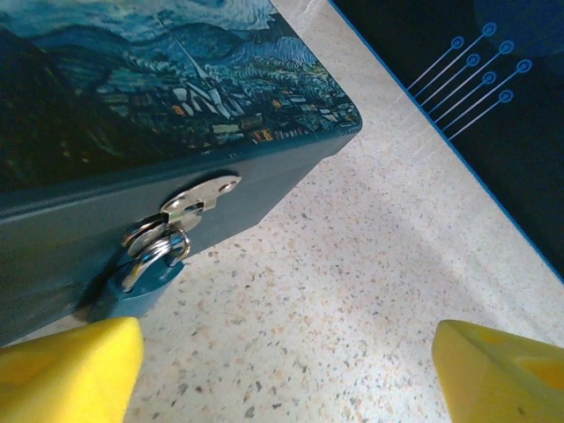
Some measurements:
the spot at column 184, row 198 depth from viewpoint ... 7.8 cm
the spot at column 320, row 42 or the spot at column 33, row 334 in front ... The spot at column 33, row 334
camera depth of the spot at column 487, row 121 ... 52.1 cm
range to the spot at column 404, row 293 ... 22.3 cm
